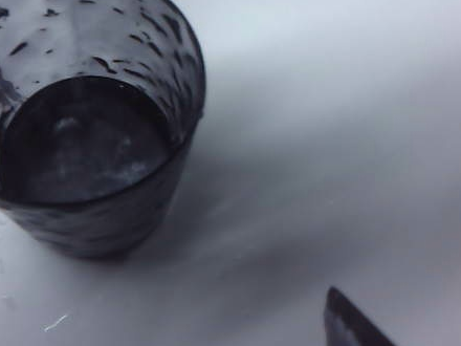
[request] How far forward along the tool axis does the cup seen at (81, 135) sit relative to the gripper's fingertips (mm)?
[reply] 114mm
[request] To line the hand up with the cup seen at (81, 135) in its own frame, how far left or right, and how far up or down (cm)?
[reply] 3.7cm to the left; 3.0cm down
